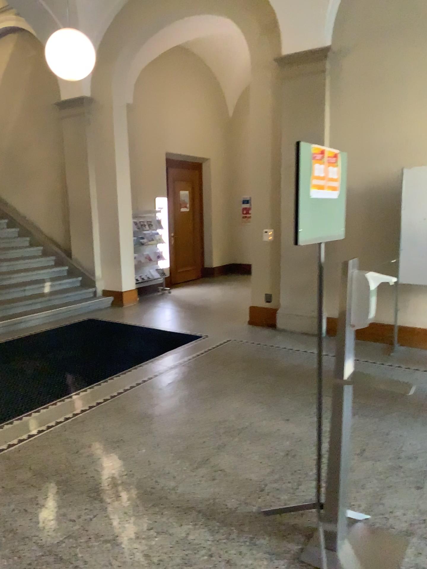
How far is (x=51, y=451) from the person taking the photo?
10.1 feet

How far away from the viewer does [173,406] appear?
146 inches

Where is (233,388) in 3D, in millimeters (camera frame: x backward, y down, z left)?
(-4059, 955, -181)

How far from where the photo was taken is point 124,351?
16.4 feet

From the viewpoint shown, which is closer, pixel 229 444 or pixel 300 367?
pixel 229 444

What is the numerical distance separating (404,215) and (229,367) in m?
2.35

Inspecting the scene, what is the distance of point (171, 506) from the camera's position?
8.13ft

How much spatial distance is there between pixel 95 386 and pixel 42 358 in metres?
1.00

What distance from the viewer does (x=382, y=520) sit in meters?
2.35

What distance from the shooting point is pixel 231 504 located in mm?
2494

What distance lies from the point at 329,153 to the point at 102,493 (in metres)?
2.13

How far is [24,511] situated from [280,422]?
5.79 feet

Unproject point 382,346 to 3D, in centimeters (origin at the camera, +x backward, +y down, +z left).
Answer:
(-489, 71, -177)

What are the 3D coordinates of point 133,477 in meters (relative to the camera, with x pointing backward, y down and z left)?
(-2.75, 1.17, 0.46)

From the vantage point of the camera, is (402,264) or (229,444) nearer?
(229,444)

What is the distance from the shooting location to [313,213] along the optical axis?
197 centimetres

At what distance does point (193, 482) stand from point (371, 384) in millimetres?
1872

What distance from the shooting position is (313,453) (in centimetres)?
296

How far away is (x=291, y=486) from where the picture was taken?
8.67ft

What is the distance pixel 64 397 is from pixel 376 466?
2.46 metres
